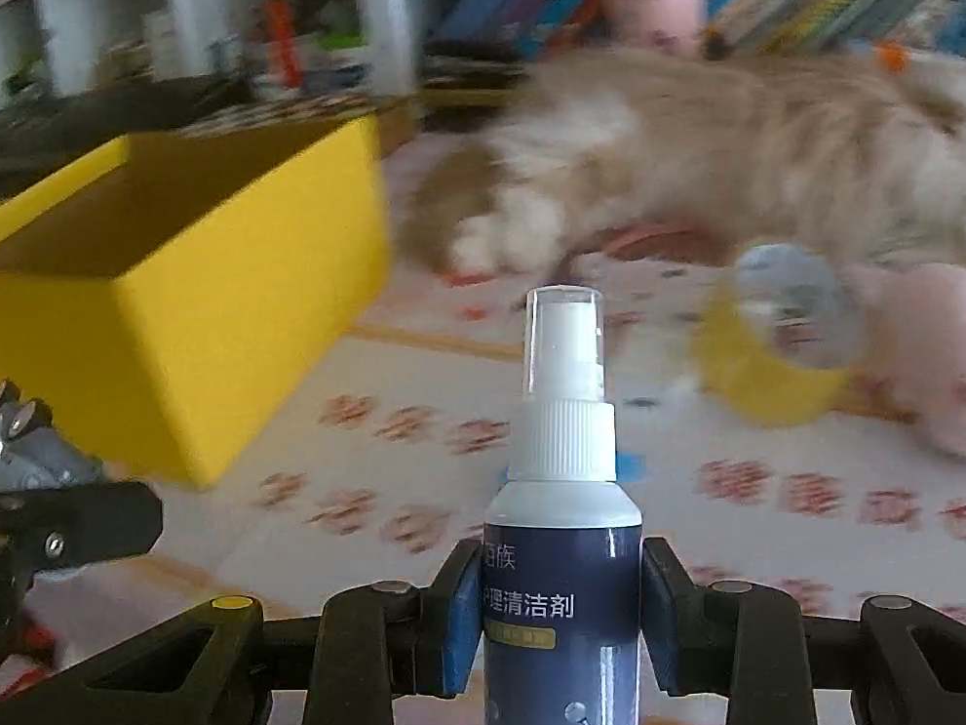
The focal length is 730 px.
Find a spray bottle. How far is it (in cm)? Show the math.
Pixel: (564, 533)
Edge pixels: (485, 520), (641, 523)
Span in pixels = sqrt((641 - 485)^2 + (523 - 520)^2) = 156 px
Actual span: about 2.7 cm
Distance from the camera = focal length * actual span / span in pixels = 730 * 2.7 / 156 = 12.6 cm
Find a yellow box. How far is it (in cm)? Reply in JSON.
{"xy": [194, 279], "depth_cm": 29.4}
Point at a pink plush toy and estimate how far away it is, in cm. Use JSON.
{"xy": [964, 357], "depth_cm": 28.5}
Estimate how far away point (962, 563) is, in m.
0.26
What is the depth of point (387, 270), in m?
0.47
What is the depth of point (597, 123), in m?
0.49
